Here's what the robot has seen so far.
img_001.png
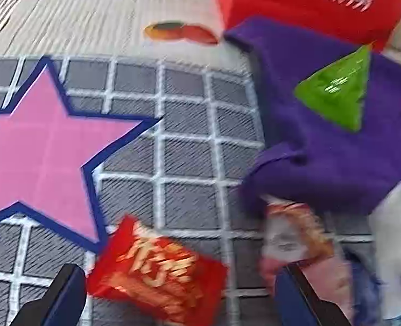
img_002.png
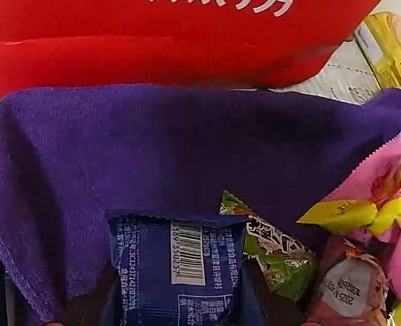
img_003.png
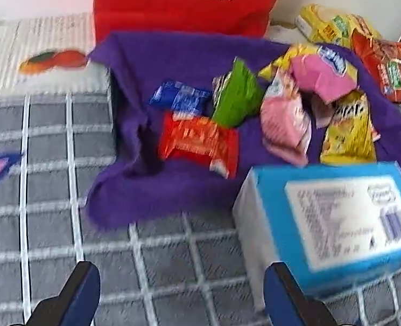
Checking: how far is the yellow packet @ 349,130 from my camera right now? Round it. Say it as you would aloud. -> Twelve inches
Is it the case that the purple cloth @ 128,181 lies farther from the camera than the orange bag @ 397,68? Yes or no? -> No
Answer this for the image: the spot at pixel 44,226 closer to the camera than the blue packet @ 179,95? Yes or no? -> Yes
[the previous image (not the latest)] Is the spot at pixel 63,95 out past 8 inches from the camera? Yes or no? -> No
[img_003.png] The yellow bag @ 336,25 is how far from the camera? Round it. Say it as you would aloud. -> Eighteen inches
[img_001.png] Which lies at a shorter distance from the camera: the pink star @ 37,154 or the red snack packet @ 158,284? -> The red snack packet
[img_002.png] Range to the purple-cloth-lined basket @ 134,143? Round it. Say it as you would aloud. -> Six inches
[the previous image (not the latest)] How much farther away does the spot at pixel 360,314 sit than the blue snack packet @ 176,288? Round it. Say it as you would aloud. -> One inch
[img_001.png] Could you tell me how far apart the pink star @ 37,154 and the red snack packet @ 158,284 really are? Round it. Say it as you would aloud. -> Five inches
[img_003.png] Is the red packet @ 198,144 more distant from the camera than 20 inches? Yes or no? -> No
